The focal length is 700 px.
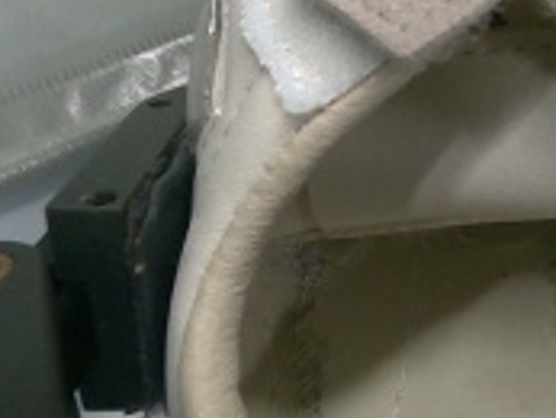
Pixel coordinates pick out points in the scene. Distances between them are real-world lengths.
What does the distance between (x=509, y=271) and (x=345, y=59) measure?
0.048 metres

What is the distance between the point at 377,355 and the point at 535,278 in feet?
0.080

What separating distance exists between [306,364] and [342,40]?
0.050 m

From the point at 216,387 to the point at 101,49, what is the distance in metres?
0.142

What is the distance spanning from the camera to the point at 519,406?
0.092 m

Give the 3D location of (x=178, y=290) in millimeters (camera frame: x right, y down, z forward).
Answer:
(-10, 8, 73)

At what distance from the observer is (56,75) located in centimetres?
19.0

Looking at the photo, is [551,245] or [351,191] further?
[551,245]

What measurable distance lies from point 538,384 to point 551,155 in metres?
0.039

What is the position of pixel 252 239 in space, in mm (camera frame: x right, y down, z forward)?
(-2, 3, 69)

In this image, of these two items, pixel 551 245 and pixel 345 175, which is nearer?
pixel 345 175

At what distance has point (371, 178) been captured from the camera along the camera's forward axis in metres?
0.072

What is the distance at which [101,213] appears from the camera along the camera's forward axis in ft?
0.249

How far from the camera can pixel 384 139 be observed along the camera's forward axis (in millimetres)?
70

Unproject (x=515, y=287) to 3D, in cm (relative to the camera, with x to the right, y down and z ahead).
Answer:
(3.4, 1.1, 9.6)

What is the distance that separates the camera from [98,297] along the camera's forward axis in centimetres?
7.9

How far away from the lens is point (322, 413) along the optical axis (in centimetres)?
9.8

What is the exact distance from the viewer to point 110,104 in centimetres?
18.5

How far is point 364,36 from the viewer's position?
61mm
